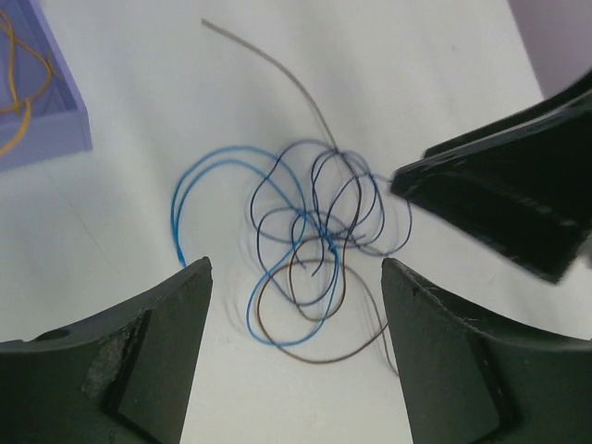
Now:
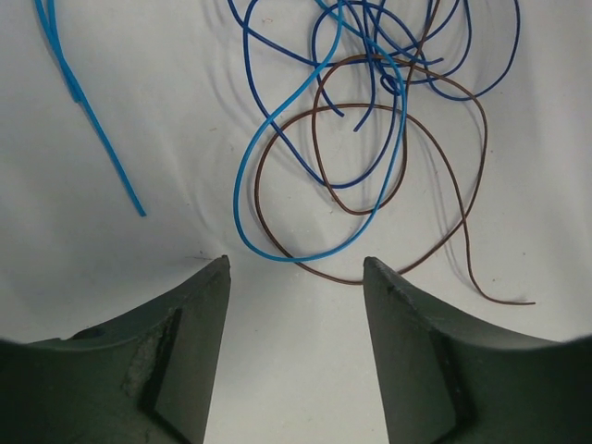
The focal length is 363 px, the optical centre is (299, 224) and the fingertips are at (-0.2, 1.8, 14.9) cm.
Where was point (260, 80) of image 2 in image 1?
[263, 251]
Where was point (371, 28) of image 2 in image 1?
[323, 222]
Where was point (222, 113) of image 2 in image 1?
[244, 266]
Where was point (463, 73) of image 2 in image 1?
[381, 241]
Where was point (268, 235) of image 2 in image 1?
[263, 330]
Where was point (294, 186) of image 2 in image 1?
[278, 304]
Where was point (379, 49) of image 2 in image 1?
[328, 231]
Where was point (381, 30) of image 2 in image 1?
[329, 223]
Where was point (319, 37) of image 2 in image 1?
[295, 228]
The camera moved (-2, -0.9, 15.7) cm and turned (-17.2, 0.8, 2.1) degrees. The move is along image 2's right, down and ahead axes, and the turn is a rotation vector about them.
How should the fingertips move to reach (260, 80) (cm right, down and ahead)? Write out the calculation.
Same point in image 1: (263, 251)
Lens distortion: small
Corrected for the turn = (263, 251) rotated by (17.2, -0.8, -2.1) degrees = (256, 142)
Shift in y = 142 - 80 = 62 px
Pixels from centre = 142 - 224 = -82 px
Depth = (focal length * move down - pixels from centre * move ahead) / shift = (363 * (-0.9) - (-82) * 15.7) / 62 = (-326.7 - (-1287.4)) / 62 = 960.7 / 62 = 15.5 cm
Right of the camera = (x - centre x) * depth / focal length = (260 - 299) * 15.5 / 363 = -1.7 cm
Down from the camera = (y - centre y) * depth / focal length = (80 - 224) * 15.5 / 363 = -6.1 cm
Offset = (right, down, depth) - fingertips = (-1.7, -6.1, 15.5) - (-0.2, 1.8, 14.9) = (-1.5, -7.9, 0.6) cm
Between the fingers? no
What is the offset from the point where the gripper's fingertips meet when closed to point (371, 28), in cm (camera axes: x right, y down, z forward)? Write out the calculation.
Same point in image 1: (323, 222)
Lens distortion: small
Corrected for the turn = (323, 222) rotated by (17.2, -0.8, -2.1) degrees = (317, 109)
Shift in y = 109 - 28 = 81 px
Pixels from centre = 109 - 224 = -115 px
Depth = (focal length * move down - pixels from centre * move ahead) / shift = (363 * (-0.9) - (-115) * 15.7) / 81 = (-326.7 - (-1805.5)) / 81 = 1478.8 / 81 = 18.3 cm
Right of the camera = (x - centre x) * depth / focal length = (371 - 299) * 18.3 / 363 = 3.6 cm
Down from the camera = (y - centre y) * depth / focal length = (28 - 224) * 18.3 / 363 = -9.9 cm
Offset = (right, down, depth) - fingertips = (3.6, -9.9, 18.3) - (-0.2, 1.8, 14.9) = (3.8, -11.7, 3.4) cm
Between the fingers? no
